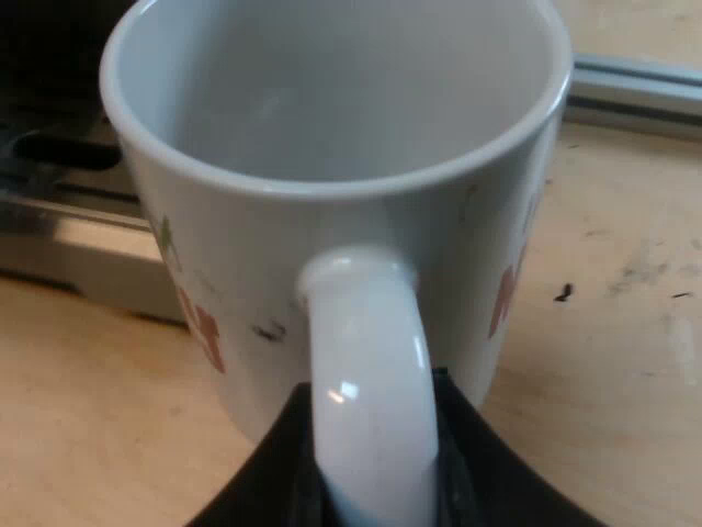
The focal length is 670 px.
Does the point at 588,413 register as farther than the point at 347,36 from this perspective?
Yes

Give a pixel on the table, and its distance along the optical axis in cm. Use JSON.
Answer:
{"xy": [625, 329], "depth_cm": 32.6}

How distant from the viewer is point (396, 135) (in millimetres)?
170

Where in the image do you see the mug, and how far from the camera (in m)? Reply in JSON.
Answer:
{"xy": [274, 264], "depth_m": 0.103}

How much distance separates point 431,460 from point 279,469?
0.018m

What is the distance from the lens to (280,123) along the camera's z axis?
0.541 ft

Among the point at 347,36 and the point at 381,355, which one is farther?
the point at 347,36

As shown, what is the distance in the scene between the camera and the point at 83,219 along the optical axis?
11.55 inches

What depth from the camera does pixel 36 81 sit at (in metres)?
0.364

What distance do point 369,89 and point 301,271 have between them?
78 millimetres

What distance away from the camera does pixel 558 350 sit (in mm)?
320

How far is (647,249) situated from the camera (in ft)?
1.169

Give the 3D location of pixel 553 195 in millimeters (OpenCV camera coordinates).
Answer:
(109, -45, 382)

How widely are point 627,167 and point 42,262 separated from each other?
0.317 meters

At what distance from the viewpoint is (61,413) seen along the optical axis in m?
0.306

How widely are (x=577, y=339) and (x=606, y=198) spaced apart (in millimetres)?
100

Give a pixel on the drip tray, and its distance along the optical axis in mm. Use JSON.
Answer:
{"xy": [66, 236], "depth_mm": 289}

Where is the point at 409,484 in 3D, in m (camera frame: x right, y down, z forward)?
(0.006, 0.024, 0.076)

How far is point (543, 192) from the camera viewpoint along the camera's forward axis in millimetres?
383

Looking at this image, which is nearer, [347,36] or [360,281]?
[360,281]
